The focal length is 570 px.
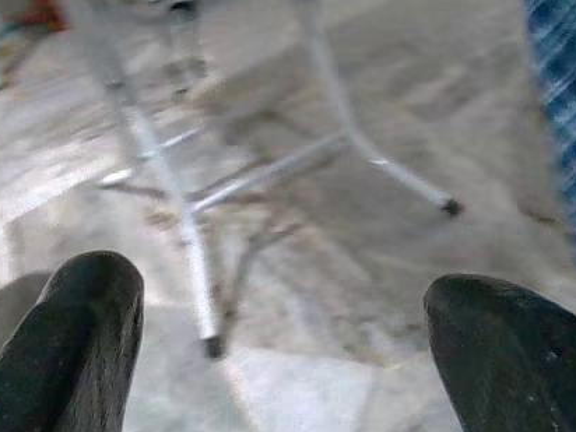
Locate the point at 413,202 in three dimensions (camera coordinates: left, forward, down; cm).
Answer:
(-22.4, 104.7, -2.4)

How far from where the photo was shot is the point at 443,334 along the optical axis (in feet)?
0.312

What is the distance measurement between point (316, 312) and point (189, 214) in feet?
0.871

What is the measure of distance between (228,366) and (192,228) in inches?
9.35

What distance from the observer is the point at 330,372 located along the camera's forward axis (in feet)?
2.774

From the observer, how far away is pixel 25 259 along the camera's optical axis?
1.155 metres

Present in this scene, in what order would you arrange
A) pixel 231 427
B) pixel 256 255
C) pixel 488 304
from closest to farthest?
pixel 488 304 → pixel 231 427 → pixel 256 255

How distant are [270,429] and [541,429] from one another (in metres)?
0.788

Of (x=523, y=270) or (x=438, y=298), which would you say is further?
(x=523, y=270)

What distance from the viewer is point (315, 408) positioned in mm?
811

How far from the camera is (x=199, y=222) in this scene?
1.131m

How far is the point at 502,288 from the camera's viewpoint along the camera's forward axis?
0.087 metres

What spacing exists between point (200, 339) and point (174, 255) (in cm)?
21.0

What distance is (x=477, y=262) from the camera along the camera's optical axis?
926mm

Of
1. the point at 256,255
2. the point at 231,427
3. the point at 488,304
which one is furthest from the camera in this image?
the point at 256,255

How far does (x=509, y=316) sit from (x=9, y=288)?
1.191 metres

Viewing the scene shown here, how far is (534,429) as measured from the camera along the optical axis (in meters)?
0.068

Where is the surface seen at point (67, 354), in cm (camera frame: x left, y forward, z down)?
(2.7, 6.7, 1.7)

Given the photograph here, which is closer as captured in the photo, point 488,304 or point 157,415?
point 488,304

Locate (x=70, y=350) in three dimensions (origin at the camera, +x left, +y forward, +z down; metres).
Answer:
(0.027, 0.068, 0.017)

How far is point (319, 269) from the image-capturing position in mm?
985

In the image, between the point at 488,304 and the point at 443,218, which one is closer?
the point at 488,304
